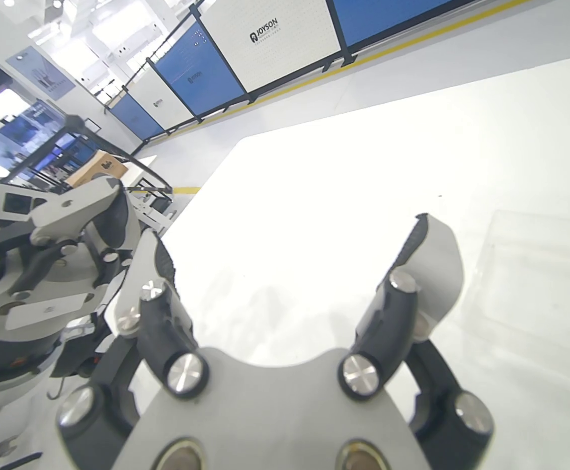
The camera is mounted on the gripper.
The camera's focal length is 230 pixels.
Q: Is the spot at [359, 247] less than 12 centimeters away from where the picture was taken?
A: No.
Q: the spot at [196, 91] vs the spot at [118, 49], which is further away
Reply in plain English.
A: That's the spot at [118, 49].
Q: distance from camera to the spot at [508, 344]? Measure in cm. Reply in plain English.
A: It's 17 centimeters away.
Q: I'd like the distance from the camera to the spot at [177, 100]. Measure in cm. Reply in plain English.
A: I'd say 333 centimeters.
